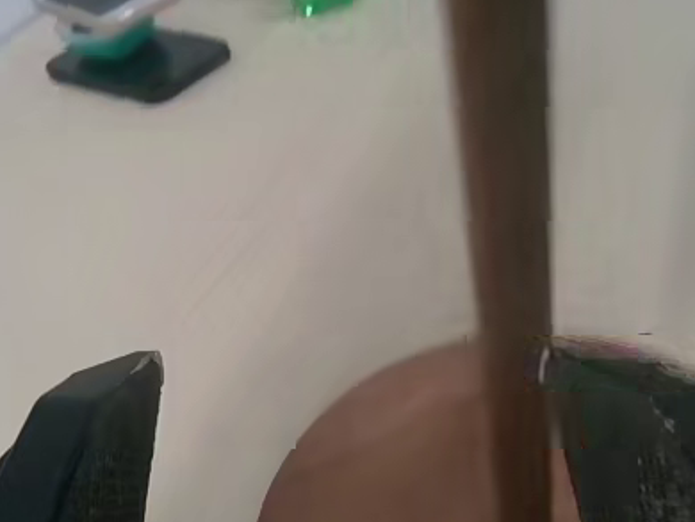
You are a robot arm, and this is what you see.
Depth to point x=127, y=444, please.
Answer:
Roughly 8cm.
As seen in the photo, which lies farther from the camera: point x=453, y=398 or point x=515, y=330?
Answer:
The more distant is point x=453, y=398.
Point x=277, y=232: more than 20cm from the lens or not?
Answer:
yep
